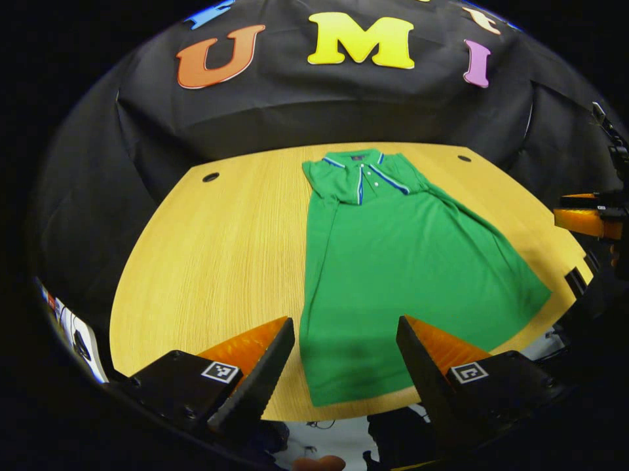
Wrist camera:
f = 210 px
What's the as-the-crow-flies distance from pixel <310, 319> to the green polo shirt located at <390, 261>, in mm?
roughly 141 mm
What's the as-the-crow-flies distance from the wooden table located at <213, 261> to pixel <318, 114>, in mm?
roughly 569 mm
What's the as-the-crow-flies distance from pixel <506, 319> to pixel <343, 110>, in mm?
roughly 726 mm
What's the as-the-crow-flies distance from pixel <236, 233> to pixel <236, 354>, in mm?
roughly 289 mm
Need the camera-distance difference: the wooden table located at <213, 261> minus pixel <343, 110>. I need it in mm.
roughly -245 mm
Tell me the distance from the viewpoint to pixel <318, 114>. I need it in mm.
roughly 564 mm
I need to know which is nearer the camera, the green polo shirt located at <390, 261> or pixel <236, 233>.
the green polo shirt located at <390, 261>
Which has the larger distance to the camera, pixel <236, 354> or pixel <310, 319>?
pixel <310, 319>
